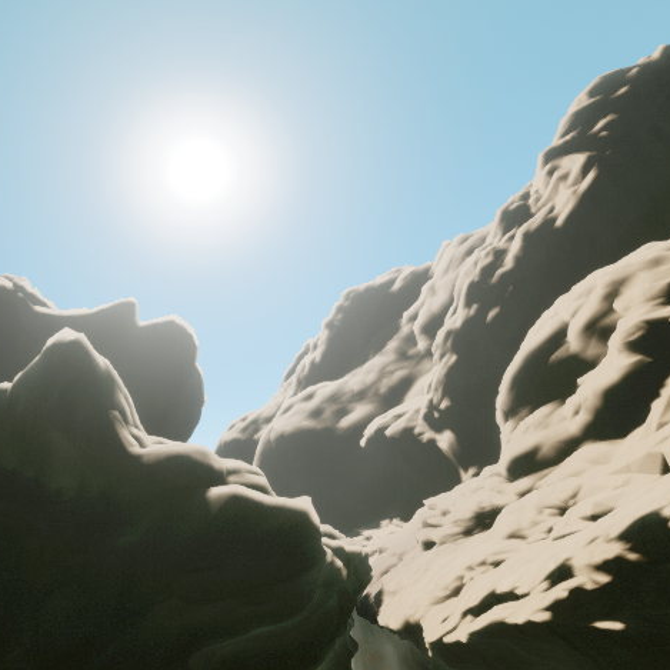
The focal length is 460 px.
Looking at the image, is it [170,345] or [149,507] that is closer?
[149,507]

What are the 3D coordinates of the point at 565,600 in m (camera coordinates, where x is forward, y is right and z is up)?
(12.06, 6.06, -7.09)

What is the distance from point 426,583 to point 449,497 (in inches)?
399

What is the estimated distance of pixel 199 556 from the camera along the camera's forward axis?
6690mm

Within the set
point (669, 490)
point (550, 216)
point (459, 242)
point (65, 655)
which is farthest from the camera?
point (459, 242)

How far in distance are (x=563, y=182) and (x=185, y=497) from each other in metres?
49.2

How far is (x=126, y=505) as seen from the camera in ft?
26.0

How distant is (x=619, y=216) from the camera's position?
139 feet

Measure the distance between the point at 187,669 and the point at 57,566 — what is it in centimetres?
296

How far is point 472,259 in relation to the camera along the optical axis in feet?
183

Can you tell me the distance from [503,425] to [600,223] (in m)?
21.8

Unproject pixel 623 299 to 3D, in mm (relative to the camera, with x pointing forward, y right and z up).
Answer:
(24171, 14205, 1616)

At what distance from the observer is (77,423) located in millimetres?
7776

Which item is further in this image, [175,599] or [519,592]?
[519,592]

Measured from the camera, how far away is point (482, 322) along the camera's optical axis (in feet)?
166

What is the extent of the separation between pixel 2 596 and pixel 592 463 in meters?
24.0

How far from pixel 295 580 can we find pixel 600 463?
19681 millimetres

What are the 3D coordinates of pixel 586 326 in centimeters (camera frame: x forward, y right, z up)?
(2630, 1361, 31)

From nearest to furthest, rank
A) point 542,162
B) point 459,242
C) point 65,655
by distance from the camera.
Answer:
point 65,655 < point 542,162 < point 459,242

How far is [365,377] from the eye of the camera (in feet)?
261

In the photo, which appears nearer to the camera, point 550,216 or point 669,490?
point 669,490

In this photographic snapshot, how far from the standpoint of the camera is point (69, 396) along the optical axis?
756 cm

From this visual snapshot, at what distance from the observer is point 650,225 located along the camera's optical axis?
4150 centimetres
